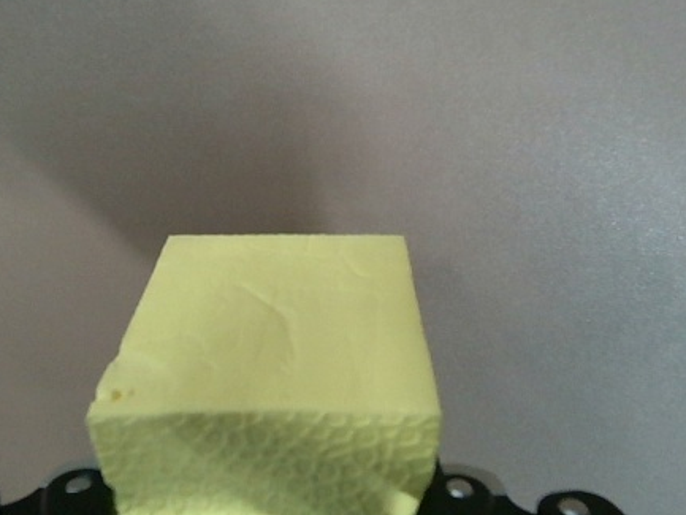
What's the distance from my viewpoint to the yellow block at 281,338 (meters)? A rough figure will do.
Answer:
0.12 m
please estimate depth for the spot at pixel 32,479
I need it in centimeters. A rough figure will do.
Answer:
28 cm
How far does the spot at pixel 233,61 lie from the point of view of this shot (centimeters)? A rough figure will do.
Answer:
20 cm
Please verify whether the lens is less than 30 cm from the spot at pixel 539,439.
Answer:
yes
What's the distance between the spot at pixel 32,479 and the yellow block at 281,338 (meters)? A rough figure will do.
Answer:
0.23 m
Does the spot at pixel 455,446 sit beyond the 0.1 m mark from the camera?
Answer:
yes
